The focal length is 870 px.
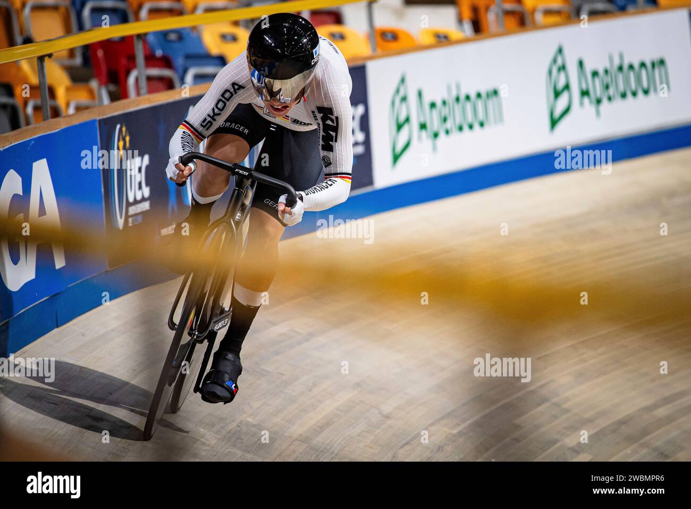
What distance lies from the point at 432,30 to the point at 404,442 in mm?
4734

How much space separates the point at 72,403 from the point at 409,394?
1448mm

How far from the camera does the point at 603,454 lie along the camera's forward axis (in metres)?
3.34

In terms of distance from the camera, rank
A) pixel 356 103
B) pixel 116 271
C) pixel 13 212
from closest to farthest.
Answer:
pixel 13 212 < pixel 116 271 < pixel 356 103

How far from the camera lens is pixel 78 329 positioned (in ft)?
14.5

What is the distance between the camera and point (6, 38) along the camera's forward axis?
6.67 m

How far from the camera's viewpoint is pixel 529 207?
6.74 metres

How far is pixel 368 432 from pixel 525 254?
251 centimetres

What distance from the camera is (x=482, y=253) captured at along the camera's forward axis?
572cm

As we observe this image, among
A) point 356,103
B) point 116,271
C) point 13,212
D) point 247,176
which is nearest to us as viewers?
point 247,176

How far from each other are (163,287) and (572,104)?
4.26 meters

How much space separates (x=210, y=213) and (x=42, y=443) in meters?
1.11

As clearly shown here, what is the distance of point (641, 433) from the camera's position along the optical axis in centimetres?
350

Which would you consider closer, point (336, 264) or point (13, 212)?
point (13, 212)

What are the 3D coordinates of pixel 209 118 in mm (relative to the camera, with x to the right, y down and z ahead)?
(-540, -538, 3451)

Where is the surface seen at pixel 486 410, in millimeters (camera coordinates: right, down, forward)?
(606, 667, 3740)

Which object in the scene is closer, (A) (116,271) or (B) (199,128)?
(B) (199,128)

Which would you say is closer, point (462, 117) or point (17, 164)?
point (17, 164)

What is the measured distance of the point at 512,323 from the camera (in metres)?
4.65

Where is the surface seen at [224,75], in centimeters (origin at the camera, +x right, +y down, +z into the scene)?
(-47, -70, 341)

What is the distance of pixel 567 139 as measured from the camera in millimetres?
7664

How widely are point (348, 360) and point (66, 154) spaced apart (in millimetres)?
1750

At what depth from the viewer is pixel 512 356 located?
4188 mm
